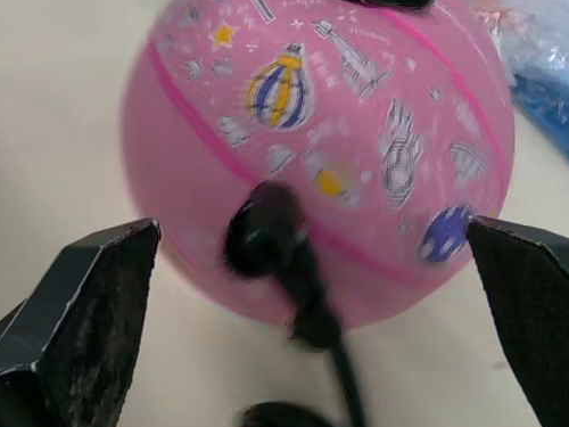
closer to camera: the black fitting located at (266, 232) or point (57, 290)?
Point (57, 290)
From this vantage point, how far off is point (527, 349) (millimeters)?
81 millimeters
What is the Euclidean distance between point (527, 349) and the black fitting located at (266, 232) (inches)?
2.5 inches
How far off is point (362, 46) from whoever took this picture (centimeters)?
14.4 centimeters
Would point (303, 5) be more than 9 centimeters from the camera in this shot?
Yes
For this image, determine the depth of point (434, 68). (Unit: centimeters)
15.0 centimeters
